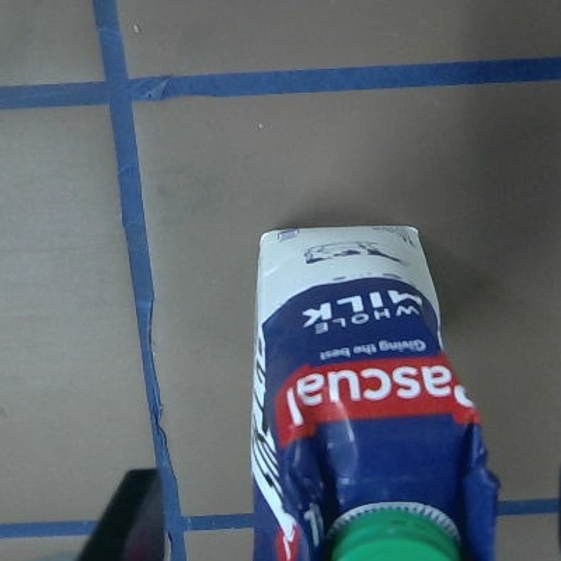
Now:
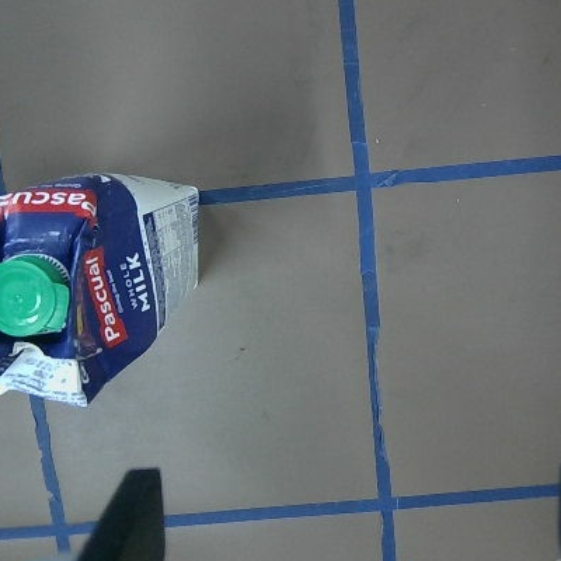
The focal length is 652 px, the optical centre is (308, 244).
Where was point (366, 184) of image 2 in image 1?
[124, 94]
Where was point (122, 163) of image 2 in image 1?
out of view
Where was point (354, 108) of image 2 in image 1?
out of view
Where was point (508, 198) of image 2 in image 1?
[335, 126]
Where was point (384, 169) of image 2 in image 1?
[150, 73]
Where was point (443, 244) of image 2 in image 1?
[241, 189]
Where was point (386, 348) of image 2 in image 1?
[165, 330]
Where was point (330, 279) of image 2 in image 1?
[79, 233]
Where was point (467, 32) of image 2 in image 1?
out of view
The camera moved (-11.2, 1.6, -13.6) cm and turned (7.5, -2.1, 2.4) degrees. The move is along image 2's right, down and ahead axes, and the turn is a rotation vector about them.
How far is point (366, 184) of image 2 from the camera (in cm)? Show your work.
Match in image 1: (124, 94)
Lens distortion: small
Without the rotation = (124, 94) rotated by (-7.5, 2.1, -2.4) degrees = (149, 190)
Disparity in x = 149 - 366 = -217 px
Pixels from centre = 149 - 308 = -159 px
Depth = (focal length * move right - pixels from centre * move ahead) / disparity = (652 * (-11.2) - (-159) * (-13.6)) / (-217) = (-7302.4 - 2162.4) / (-217) = -9464.8 / (-217) = 43.6 cm
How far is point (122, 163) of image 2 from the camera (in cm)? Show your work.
Match in image 1: out of view, so can't triangulate
Depth by eye ~ 43.4 cm
